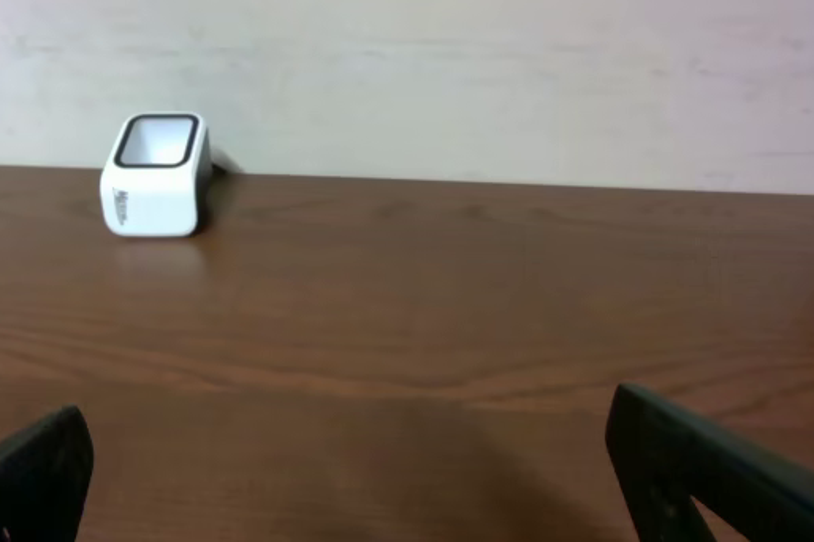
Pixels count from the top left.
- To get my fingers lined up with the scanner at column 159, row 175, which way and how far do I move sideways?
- left 16.1 centimetres
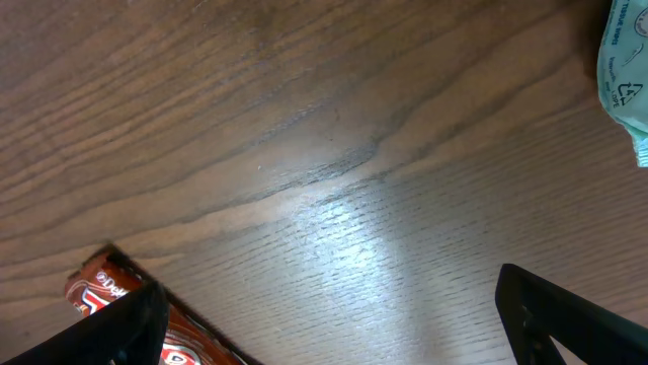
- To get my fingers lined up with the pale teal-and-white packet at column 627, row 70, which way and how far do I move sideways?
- right 12.9 centimetres
